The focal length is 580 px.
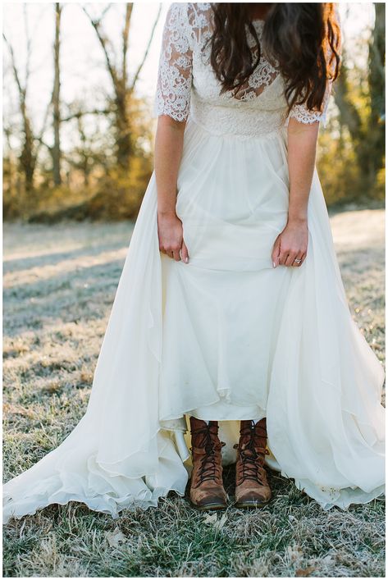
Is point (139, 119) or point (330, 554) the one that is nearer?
point (330, 554)

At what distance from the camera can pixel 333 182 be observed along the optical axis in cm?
1312

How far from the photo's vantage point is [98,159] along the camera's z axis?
14914mm

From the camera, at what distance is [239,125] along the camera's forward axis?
1942mm

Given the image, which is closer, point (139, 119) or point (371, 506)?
point (371, 506)

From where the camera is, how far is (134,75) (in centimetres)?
1377

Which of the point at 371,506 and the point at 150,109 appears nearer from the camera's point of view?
the point at 371,506

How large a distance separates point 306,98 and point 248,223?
0.44 meters

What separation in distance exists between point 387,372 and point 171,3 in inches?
76.6

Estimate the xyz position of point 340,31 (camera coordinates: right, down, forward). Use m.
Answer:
(0.46, -0.82, 1.82)

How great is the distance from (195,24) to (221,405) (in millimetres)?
1247

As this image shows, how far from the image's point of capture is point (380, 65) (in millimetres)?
11406

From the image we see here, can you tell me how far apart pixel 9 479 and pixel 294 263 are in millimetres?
1319

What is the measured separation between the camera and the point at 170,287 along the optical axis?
2016 mm

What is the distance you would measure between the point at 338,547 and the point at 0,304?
7.74 feet

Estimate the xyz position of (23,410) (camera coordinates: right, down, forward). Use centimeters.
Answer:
(-79, 56, 267)

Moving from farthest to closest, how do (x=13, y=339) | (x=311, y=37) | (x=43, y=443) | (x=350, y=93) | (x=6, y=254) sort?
(x=350, y=93) → (x=6, y=254) → (x=13, y=339) → (x=43, y=443) → (x=311, y=37)

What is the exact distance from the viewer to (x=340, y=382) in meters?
1.91

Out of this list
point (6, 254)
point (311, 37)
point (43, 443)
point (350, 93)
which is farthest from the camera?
point (350, 93)

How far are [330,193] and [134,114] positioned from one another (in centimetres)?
490

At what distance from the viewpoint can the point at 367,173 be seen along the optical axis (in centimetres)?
1309

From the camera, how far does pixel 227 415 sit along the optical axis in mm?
2018

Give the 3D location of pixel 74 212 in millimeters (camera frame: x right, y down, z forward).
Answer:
(-2758, -1794, 13289)
